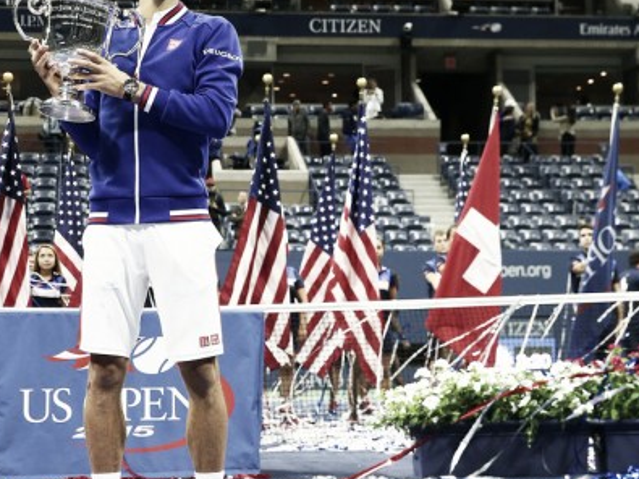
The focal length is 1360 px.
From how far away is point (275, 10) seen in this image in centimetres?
3562

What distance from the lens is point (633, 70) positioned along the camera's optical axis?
38173 millimetres

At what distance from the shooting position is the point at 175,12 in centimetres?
512

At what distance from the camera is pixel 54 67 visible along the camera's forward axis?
475 centimetres

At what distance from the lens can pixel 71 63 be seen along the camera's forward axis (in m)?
4.65

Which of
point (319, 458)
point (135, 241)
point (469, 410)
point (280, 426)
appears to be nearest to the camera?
point (135, 241)

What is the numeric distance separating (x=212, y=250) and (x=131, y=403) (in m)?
3.37

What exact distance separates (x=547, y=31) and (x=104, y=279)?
3314 cm

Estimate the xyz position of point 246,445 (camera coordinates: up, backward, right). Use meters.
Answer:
(-1.22, -8.08, -0.43)

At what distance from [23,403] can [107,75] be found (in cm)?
379

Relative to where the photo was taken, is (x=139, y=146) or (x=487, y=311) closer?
(x=139, y=146)

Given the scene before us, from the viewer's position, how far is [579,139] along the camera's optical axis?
3460 cm

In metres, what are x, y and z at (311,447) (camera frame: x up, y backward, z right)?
(-1.63, -10.69, -0.06)

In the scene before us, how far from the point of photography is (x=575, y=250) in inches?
926

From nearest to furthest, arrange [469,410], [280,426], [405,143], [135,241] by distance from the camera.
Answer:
[135,241]
[469,410]
[280,426]
[405,143]

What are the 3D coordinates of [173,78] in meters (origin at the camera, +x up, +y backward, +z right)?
(0.59, -4.99, -0.54)

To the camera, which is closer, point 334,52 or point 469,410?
point 469,410

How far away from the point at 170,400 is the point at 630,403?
2756mm

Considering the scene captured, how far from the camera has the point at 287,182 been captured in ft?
91.2

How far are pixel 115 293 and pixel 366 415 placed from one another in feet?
24.5

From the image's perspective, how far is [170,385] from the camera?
822 centimetres

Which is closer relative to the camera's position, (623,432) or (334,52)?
(623,432)

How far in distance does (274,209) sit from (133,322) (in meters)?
8.57
